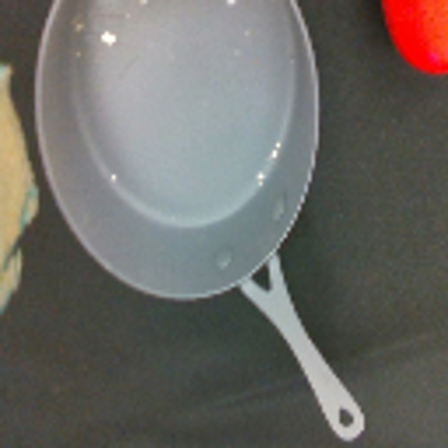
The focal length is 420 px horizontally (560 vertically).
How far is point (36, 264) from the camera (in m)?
0.238
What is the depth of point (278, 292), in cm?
20.4
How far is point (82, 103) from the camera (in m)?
0.202
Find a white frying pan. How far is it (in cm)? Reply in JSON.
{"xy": [180, 138], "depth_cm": 21.1}
